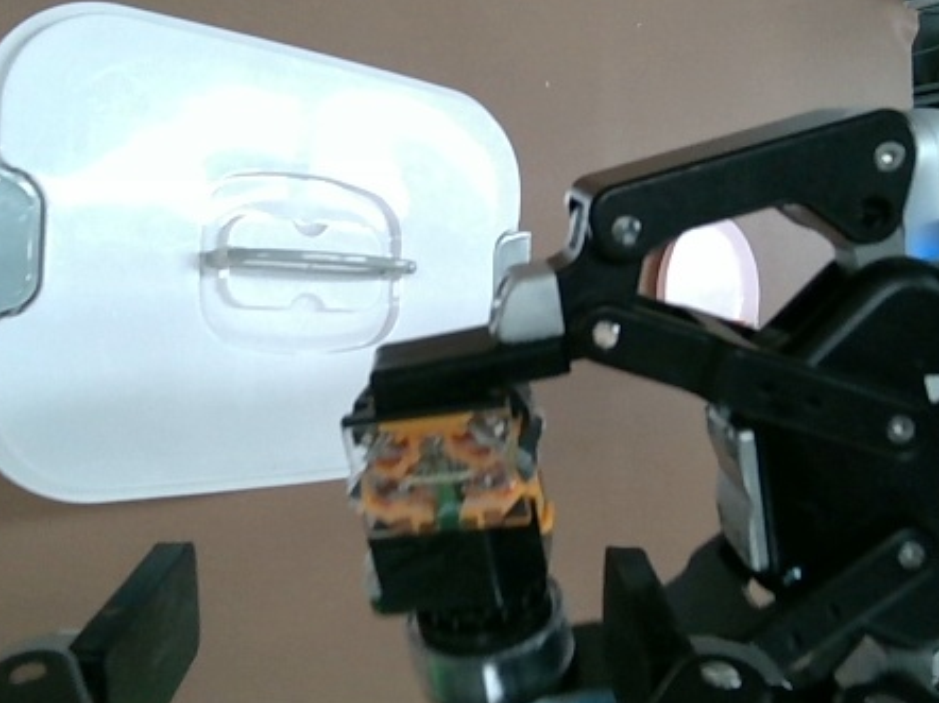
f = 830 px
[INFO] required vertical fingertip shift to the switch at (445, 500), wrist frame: Up by 2.3 cm.
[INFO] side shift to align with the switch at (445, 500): Right by 0.9 cm.
